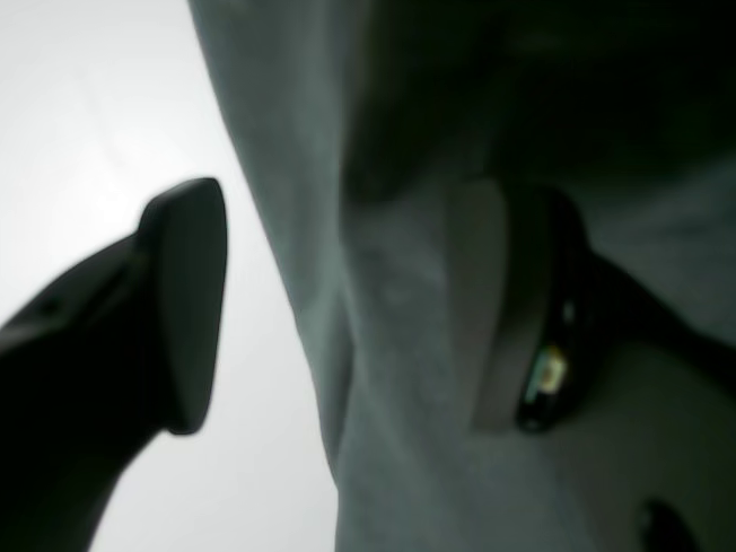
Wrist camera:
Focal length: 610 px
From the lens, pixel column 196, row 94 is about 15.1 cm away.
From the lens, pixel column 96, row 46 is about 14.7 cm away.
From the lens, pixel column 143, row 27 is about 14.4 cm away.
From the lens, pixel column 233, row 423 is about 20.7 cm away.
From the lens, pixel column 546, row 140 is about 13.3 cm away.
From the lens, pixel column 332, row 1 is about 12.5 cm away.
